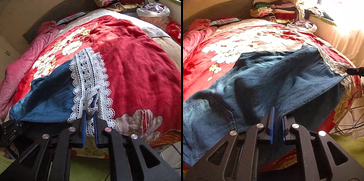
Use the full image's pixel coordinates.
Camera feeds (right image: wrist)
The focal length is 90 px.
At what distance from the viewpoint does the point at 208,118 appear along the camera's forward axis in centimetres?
11.5

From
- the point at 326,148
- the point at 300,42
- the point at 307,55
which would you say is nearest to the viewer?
the point at 326,148

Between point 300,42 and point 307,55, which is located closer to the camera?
point 307,55

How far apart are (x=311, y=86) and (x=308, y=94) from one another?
0.025m

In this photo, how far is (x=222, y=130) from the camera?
0.111 m

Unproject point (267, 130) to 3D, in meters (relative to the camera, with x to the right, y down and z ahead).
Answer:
(-0.006, 0.039, 0.076)

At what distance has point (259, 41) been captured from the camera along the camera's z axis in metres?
0.313

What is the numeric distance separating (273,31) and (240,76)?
1.341 feet

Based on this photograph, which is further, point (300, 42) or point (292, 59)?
point (300, 42)

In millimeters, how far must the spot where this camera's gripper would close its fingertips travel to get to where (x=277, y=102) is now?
14

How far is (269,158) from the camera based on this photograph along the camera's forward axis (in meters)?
0.104

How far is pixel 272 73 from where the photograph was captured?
15.4cm

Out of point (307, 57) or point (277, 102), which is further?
point (307, 57)

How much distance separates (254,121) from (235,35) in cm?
48.9

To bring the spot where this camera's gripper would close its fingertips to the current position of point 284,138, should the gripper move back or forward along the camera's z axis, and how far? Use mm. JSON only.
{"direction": "back", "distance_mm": 63}

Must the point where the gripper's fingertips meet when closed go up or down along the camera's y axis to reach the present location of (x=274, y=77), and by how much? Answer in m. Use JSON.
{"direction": "up", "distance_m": 0.055}

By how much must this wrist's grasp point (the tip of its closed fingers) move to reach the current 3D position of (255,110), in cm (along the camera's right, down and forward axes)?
(-3.2, -0.2, -0.2)

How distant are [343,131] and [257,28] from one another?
3.965ft

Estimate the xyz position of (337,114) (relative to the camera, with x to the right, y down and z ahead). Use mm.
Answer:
(185, 73, 194)

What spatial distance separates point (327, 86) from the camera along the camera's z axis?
0.141 meters

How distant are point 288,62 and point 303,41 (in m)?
0.252

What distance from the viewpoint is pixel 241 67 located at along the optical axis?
0.175 metres

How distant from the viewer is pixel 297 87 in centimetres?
14.1

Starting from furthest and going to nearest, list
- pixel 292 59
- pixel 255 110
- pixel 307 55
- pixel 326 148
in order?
1. pixel 307 55
2. pixel 292 59
3. pixel 255 110
4. pixel 326 148

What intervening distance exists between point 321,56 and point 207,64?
37.1 cm

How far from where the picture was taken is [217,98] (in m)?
0.124

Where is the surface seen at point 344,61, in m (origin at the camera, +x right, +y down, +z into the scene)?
(0.343, -0.140, 0.289)
